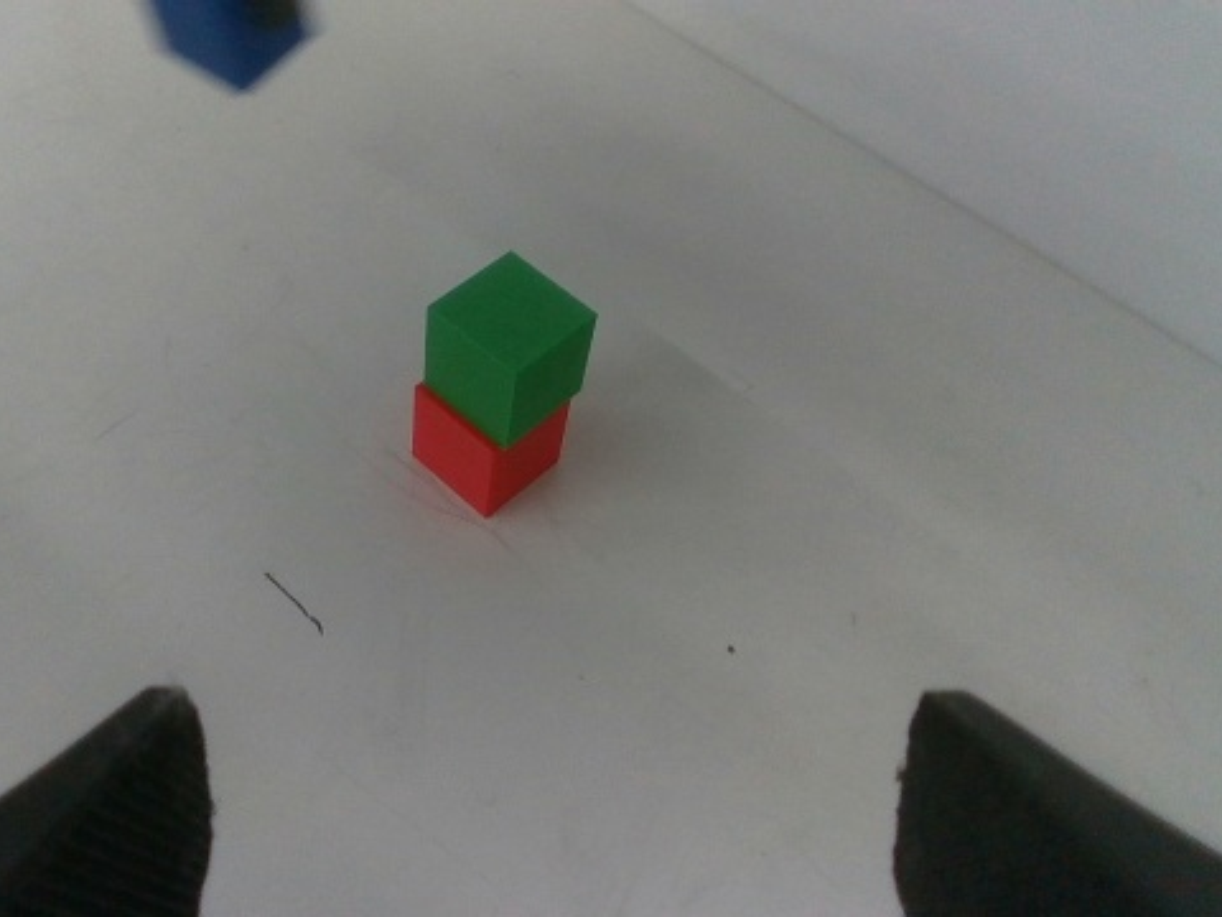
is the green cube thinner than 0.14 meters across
Yes.
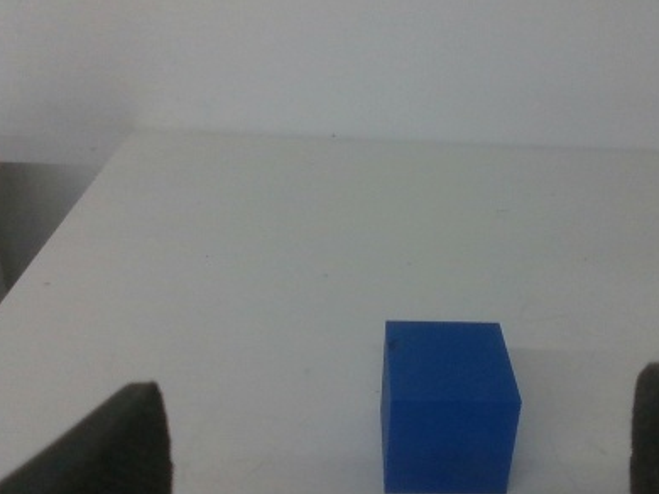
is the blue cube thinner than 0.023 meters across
No.
